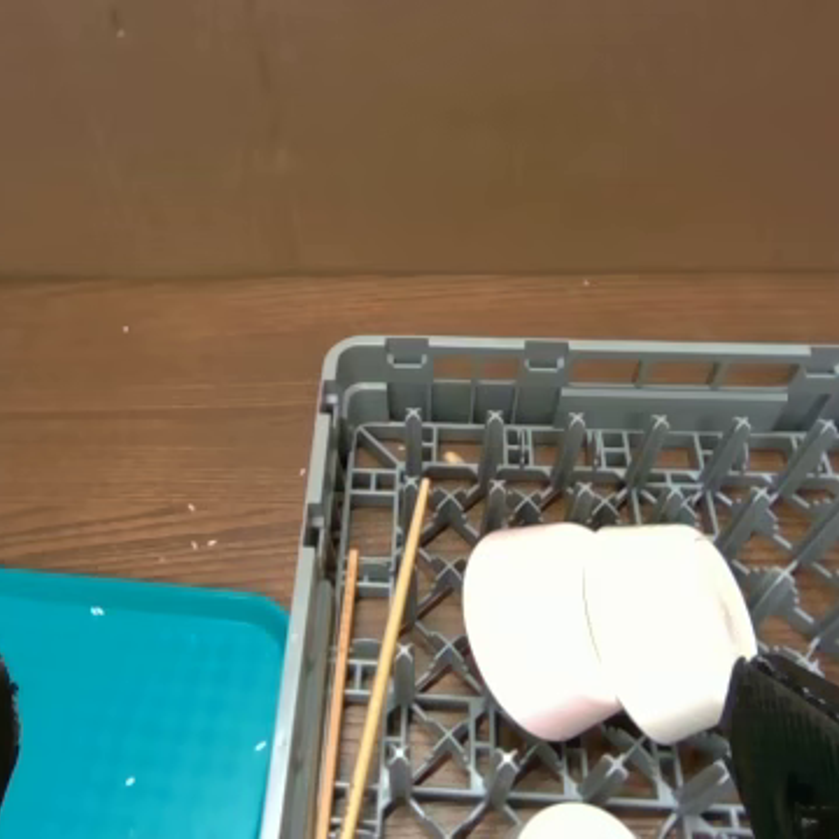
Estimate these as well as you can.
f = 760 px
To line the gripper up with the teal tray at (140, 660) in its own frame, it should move 6.0 in to the left and 11.0 in down.
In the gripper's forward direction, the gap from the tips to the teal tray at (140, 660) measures 12.2 in.
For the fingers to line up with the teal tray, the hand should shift 6.0 in to the left.
